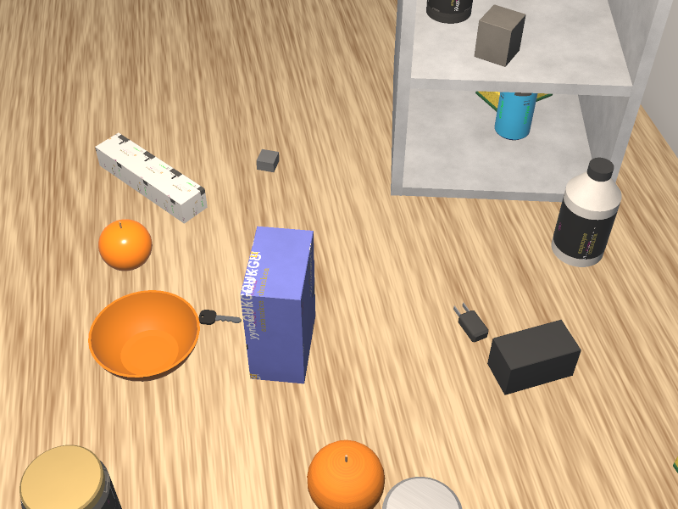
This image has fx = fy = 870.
What depth would a depth sensor at the camera report for the bottle near <586, 215>? Report lengths in meters.
1.079 meters
For my depth test, please say which of the bowl near <144, 335> and the box near <279, 304> is the farther object.
the bowl
Of the surface at <145, 25> and the surface at <613, 182>, which has the smaller depth?
the surface at <613, 182>
What is the depth value of the surface at <367, 187>? Report lengths in meters.
1.248 meters
Tell me how far into the scene the surface at <251, 145> sits, measured from the camera. Report lengths in meters.
1.312 meters
